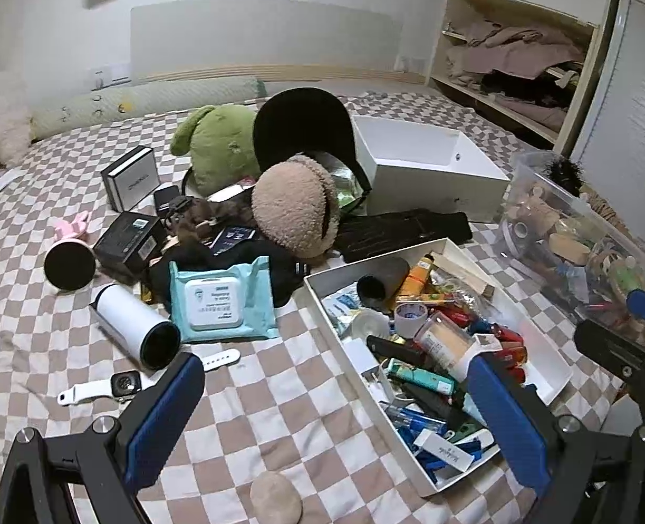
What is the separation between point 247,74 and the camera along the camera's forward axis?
3.706 feet

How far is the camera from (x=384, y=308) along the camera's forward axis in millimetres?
427

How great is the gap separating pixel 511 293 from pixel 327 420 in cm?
39.3

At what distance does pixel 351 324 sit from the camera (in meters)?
0.415

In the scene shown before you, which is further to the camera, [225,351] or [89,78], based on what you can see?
[89,78]

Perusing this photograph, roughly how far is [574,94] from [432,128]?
26.88 inches

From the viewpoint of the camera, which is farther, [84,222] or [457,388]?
[84,222]

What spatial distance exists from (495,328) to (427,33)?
154.1 centimetres

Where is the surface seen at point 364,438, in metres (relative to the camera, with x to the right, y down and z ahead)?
(0.045, 0.196, 0.320)

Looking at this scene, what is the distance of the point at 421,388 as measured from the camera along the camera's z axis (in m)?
0.334

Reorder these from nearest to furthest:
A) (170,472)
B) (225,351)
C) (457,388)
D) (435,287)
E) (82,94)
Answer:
(170,472) < (457,388) < (225,351) < (435,287) < (82,94)

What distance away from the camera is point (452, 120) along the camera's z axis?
1130 millimetres

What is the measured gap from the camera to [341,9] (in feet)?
3.484

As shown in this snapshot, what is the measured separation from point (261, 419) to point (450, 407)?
0.696ft

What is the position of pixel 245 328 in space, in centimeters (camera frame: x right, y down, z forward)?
(-9.8, 8.5, 39.8)

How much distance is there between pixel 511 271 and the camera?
0.553 meters

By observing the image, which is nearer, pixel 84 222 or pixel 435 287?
pixel 435 287

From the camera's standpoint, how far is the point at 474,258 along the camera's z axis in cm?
56.8

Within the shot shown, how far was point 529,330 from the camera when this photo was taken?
403mm

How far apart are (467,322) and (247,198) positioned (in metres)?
0.399

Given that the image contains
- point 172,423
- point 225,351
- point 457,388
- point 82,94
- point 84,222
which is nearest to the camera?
point 172,423

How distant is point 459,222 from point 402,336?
304mm

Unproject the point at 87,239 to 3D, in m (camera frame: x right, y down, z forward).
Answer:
(-0.453, -0.044, 0.502)
